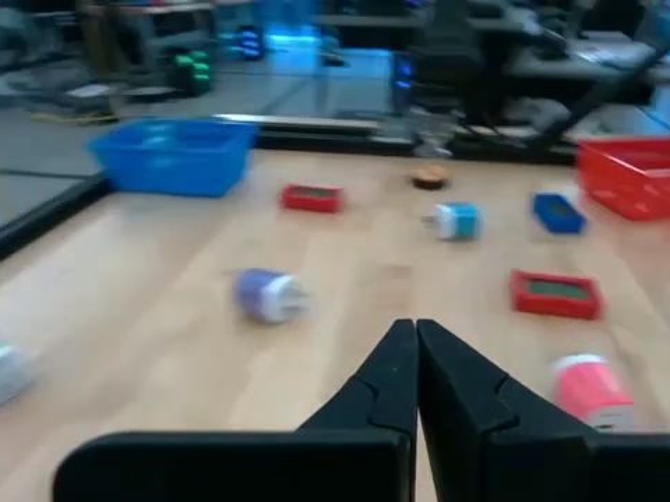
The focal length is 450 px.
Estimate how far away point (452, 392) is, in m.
0.072
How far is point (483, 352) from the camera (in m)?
0.299
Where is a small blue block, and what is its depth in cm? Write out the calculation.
Position in the image: (563, 221)
Edge pixels: (535, 214), (579, 214)
Span in the image = 579 - 535 = 44 px
Real span ≈ 4.3 cm
Distance = focal length * real span / span in the image = 450 * 4.3 / 44 = 44.0 cm
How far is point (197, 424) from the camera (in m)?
0.246
